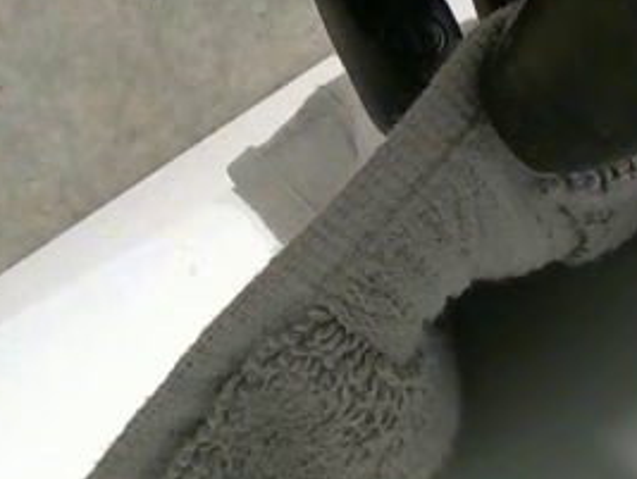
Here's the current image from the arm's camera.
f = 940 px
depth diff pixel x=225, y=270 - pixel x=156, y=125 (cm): -26.0
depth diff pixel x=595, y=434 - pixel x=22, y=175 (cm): -45.9
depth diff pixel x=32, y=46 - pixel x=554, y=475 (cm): 44.5
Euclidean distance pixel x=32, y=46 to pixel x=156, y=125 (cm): 9.2
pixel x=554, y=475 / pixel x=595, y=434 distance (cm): 1.2
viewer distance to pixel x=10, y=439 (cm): 36.3
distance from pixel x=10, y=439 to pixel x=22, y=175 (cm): 31.1
